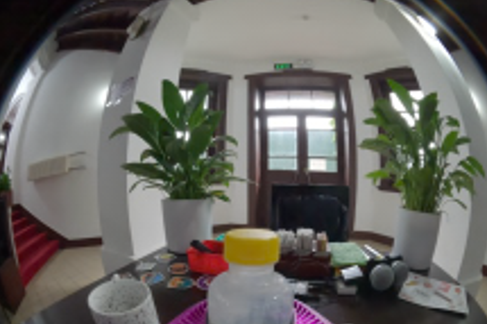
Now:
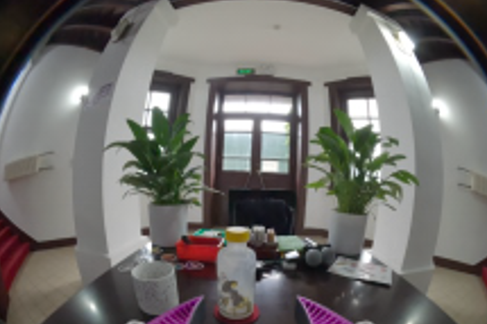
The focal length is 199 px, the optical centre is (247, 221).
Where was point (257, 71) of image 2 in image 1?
[294, 65]
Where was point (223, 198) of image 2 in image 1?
[267, 196]
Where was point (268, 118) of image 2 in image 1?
[312, 114]
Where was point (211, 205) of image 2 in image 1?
[257, 205]
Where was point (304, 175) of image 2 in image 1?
[353, 174]
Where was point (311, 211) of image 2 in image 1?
[361, 213]
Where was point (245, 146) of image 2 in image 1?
[291, 144]
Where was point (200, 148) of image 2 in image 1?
[242, 145]
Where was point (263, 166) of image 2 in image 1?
[311, 164]
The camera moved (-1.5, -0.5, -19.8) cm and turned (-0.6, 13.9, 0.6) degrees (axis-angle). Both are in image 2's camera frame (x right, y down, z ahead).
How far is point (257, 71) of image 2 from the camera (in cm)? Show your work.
In image 1: (294, 65)
Lens distortion: too large to triangulate
Depth by eye ≈ 301.2 cm
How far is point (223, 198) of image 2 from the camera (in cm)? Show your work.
In image 1: (267, 196)
Lens distortion: small
Corrected for the turn = (267, 196) rotated by (0.6, -13.9, -0.6) degrees = (218, 194)
Shift in x = 218 − 223 = -5 px, too small to triangulate
Depth by eye ≈ 392.8 cm
